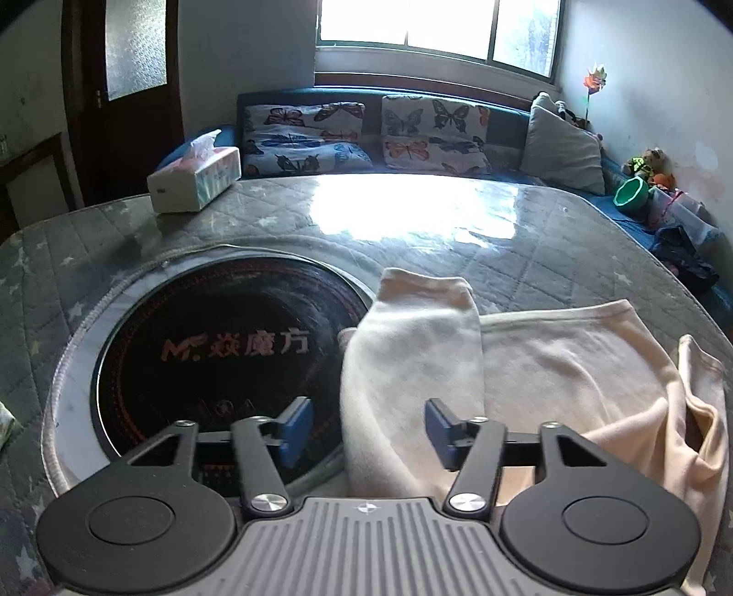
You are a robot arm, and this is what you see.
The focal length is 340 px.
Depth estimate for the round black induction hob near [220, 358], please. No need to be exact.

Depth: 23cm.

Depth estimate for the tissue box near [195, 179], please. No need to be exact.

Depth: 36cm.

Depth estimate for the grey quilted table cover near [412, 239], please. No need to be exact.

Depth: 36cm.

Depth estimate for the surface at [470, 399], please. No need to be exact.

Depth: 20cm.

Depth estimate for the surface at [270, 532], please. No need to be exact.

Depth: 5cm.

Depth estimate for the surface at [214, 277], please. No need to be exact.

Depth: 30cm.

